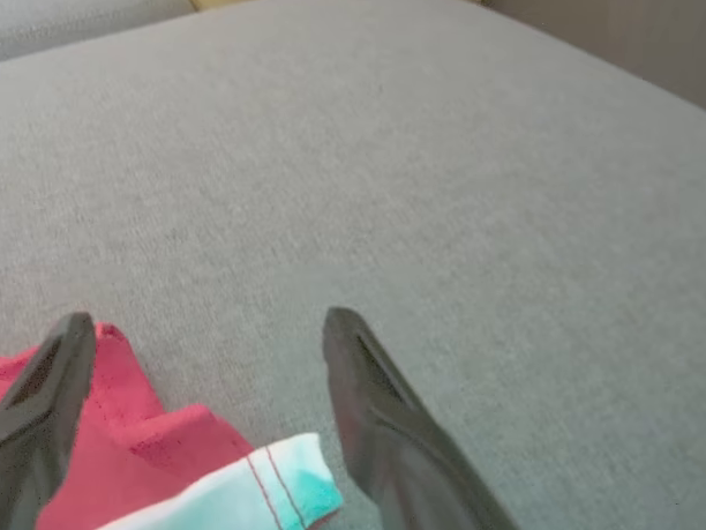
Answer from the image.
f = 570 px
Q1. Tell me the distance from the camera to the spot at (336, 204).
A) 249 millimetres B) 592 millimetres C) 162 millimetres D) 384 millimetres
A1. A

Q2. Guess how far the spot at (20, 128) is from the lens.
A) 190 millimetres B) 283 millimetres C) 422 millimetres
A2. B

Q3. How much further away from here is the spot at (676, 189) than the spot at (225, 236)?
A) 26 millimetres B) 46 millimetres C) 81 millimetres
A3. B

